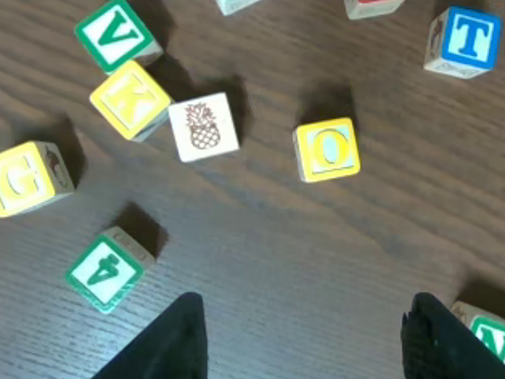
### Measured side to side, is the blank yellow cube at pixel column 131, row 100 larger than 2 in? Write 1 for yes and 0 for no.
0

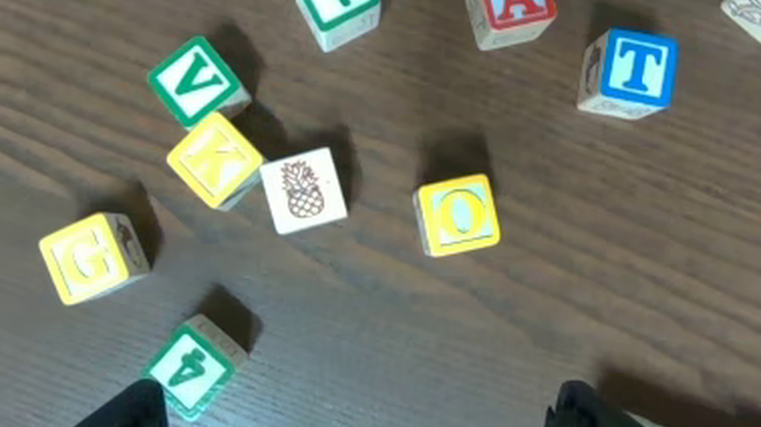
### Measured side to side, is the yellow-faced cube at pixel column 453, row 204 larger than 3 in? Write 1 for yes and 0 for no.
0

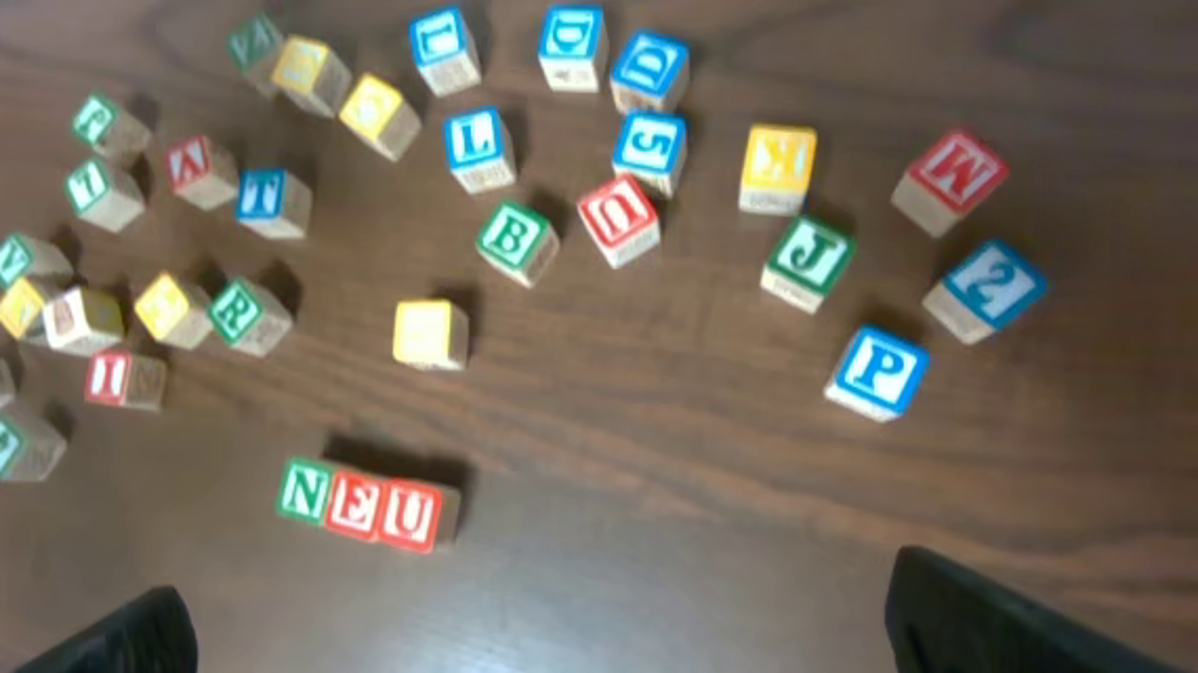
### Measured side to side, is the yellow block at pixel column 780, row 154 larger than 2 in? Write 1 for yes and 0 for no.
0

